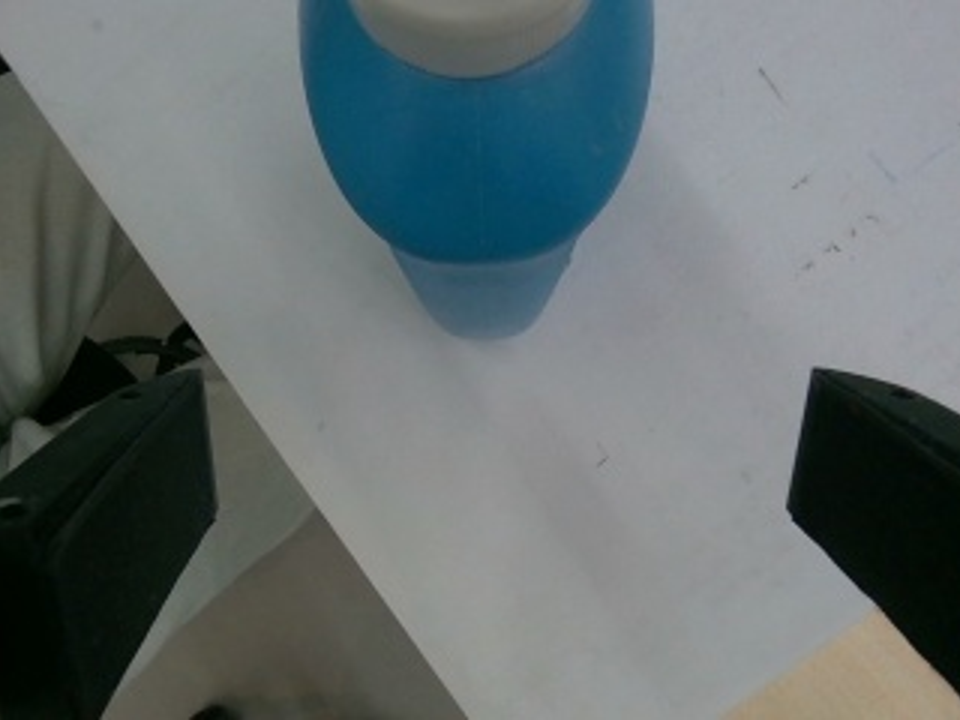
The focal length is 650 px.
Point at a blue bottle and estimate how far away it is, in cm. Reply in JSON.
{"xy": [478, 97], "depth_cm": 8.2}
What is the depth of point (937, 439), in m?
0.072
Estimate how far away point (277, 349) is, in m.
0.258
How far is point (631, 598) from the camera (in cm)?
24.1
